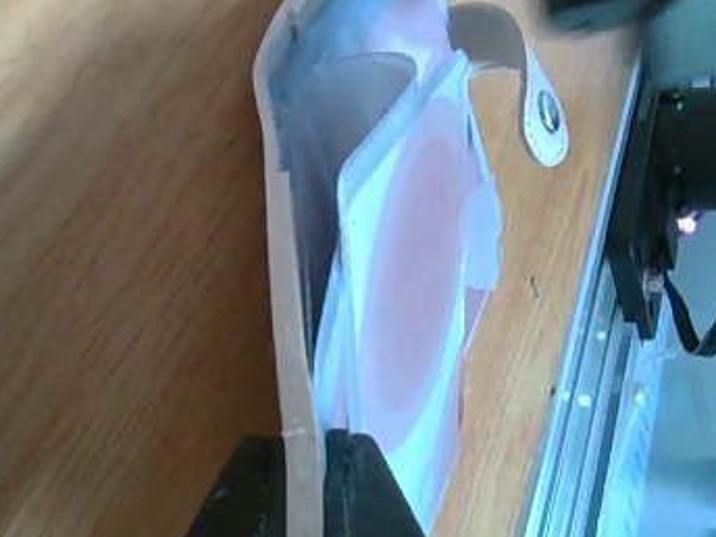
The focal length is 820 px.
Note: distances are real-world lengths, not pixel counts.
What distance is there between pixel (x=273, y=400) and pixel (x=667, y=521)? 37.9 cm.
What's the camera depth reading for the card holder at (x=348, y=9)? 14.9 cm.
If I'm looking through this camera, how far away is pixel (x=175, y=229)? 12.1 cm.
